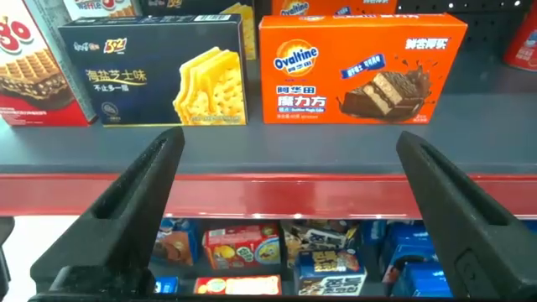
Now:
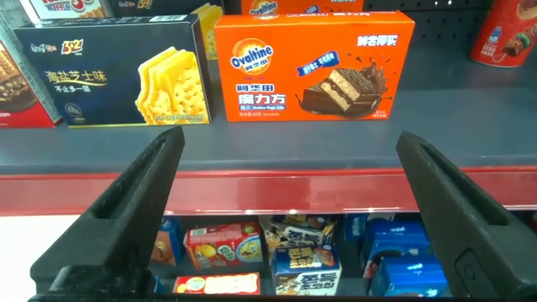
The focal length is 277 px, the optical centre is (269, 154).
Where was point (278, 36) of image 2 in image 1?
[325, 38]
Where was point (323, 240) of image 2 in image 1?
[345, 243]
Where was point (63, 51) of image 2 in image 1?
[105, 50]
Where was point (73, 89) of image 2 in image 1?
[112, 88]
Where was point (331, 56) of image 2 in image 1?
[377, 59]
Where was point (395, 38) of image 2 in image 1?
[445, 41]
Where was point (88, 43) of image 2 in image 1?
[131, 42]
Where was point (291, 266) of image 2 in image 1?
[316, 269]
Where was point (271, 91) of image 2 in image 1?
[312, 93]
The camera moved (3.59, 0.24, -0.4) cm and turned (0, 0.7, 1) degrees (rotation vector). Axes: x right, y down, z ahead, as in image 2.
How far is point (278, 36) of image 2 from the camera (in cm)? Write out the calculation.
Match in image 1: (325, 38)
Lens distortion: small
With the camera's turn undone = (325, 38) rotated by (0, -0.7, -1) degrees = (319, 37)
Shift in x = 319 - 278 = 41 px
Pixels from centre = 319 - 269 = 50 px
Depth = (focal length · move right - pixels from centre · move ahead) / shift = (277 · 3.59 - 50 · (-0.4)) / 41 = (994.43 - (-20)) / 41 = 1014.43 / 41 = 24.7 cm
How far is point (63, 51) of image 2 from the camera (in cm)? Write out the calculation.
Match in image 1: (105, 50)
Lens distortion: small
With the camera's turn undone = (105, 50) rotated by (0, -0.7, -1) degrees = (99, 52)
Shift in x = 99 - 63 = 36 px
Pixels from centre = 99 - 269 = -170 px
Depth = (focal length · move right - pixels from centre · move ahead) / shift = (277 · 3.59 - (-170) · (-0.4)) / 36 = (994.43 - 68) / 36 = 926.43 / 36 = 25.7 cm
